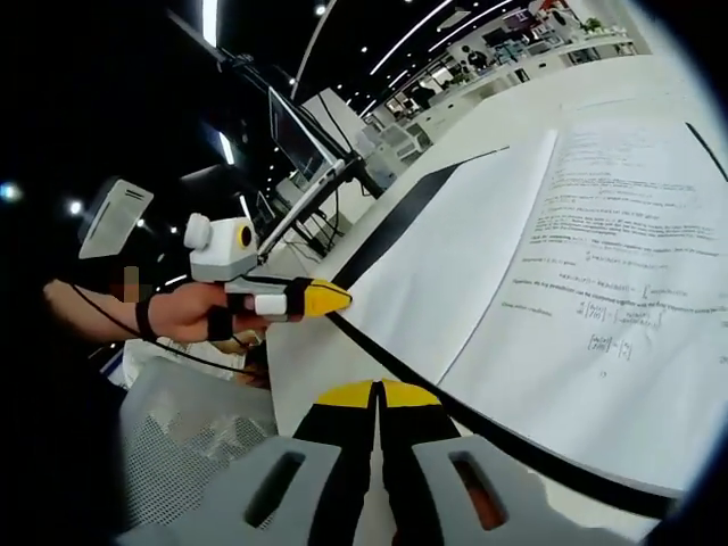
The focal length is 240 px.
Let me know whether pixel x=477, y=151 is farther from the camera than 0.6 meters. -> no
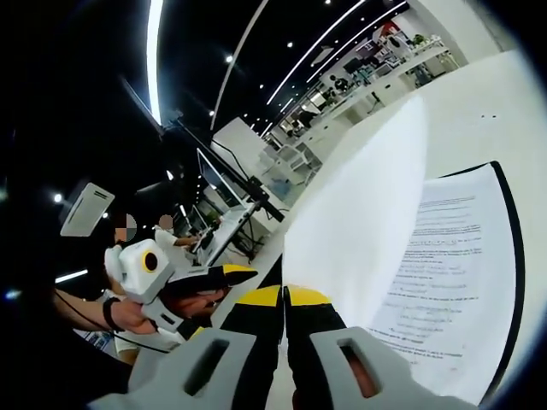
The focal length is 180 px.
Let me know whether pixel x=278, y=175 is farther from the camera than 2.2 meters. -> yes
